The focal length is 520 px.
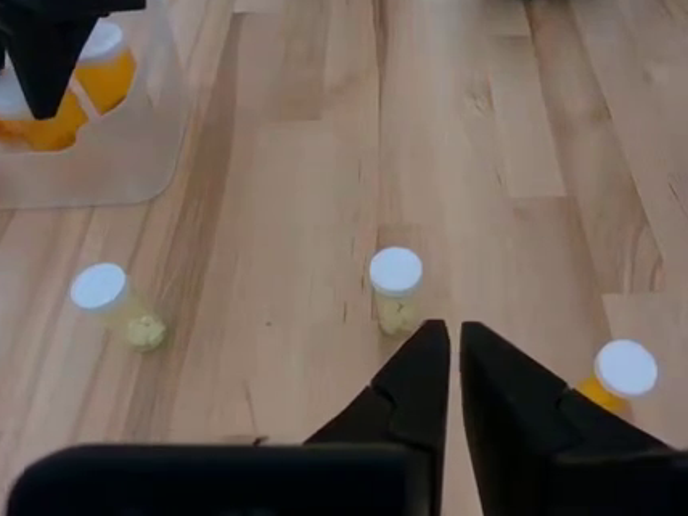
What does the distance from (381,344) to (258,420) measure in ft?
0.263

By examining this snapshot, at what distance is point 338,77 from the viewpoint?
0.443m

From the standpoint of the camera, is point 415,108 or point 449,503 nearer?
point 449,503

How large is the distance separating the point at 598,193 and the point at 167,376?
0.997 ft

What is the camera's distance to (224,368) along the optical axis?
0.312m

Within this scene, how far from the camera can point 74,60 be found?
31.8 centimetres

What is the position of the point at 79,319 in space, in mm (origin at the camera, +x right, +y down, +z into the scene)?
(-160, 38, 342)

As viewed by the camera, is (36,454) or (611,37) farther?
(611,37)

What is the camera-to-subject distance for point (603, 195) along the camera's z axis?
34.7cm

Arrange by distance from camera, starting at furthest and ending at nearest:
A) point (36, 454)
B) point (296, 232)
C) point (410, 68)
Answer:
point (410, 68) → point (296, 232) → point (36, 454)

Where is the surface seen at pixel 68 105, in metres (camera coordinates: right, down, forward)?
(-0.175, -0.098, 0.360)

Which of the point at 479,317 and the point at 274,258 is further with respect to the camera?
the point at 274,258

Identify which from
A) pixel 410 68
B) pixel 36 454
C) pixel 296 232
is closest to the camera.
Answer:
pixel 36 454

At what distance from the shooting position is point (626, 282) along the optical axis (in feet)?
1.016

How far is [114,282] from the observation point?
27.9 centimetres

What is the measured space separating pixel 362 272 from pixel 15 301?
0.219m

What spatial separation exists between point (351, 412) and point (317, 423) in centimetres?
23.2

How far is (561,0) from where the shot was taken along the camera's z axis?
1.558ft

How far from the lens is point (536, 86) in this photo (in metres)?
0.414

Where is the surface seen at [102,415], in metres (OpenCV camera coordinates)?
(-0.132, 0.087, 0.306)

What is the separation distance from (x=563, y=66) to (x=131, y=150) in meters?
0.343

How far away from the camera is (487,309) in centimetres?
31.2

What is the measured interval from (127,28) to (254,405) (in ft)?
0.982
